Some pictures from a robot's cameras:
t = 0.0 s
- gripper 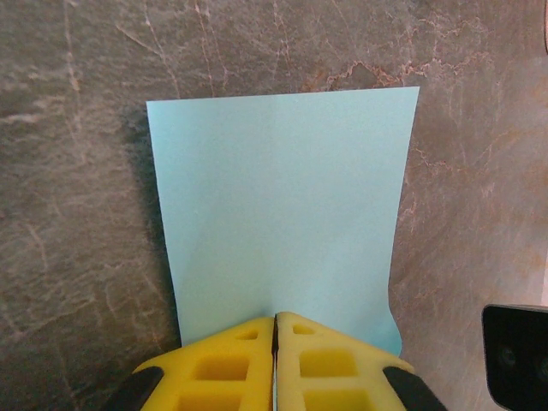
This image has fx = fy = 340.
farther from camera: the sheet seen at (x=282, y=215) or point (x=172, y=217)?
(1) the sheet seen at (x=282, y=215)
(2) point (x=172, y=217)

1

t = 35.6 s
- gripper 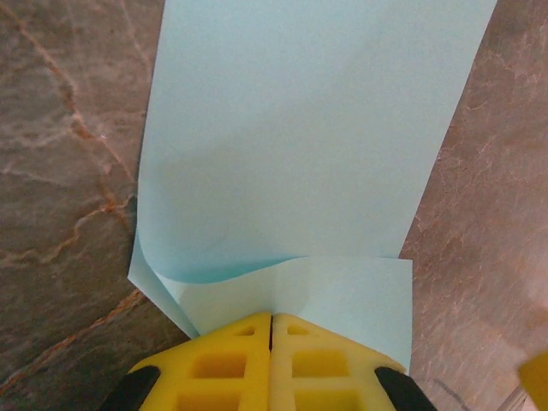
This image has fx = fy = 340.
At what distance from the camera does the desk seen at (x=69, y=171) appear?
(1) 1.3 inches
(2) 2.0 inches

2

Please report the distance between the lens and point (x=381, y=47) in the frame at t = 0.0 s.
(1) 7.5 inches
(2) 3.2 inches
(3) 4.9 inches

3

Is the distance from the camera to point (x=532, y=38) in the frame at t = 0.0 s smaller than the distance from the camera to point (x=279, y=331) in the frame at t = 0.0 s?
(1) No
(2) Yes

1

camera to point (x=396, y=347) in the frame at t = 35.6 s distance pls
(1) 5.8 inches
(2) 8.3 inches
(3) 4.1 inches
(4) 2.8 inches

1

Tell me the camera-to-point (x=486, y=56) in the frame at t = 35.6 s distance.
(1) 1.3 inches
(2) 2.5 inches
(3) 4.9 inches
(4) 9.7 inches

3

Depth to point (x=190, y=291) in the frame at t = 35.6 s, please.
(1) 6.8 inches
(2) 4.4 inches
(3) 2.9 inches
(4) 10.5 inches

3

